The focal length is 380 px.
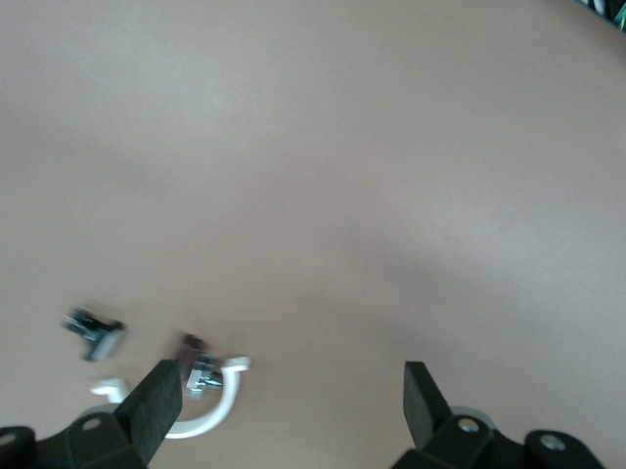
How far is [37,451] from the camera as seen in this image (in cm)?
10.2

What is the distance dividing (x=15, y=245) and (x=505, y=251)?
0.621 metres

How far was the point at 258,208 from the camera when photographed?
0.470 metres

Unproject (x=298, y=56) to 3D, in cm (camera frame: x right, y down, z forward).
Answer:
(-2.0, -21.3, 43.9)

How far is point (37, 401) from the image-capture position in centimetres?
50.5

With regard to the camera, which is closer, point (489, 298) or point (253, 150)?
point (253, 150)

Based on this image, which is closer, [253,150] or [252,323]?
[253,150]

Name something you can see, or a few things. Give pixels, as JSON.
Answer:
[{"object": "white ring", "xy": [211, 411]}]

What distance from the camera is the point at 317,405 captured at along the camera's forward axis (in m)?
0.524

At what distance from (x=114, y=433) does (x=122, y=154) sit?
0.419 m

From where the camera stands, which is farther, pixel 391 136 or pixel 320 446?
pixel 320 446

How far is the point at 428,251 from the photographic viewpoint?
489 mm

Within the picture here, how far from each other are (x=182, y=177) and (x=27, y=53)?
0.215 m

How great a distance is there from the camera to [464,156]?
468 millimetres

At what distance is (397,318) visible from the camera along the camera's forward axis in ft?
1.655

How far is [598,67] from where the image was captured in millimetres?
455

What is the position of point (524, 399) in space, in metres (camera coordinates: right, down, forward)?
(0.298, 0.229, 0.536)

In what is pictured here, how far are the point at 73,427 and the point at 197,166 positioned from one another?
0.387 m
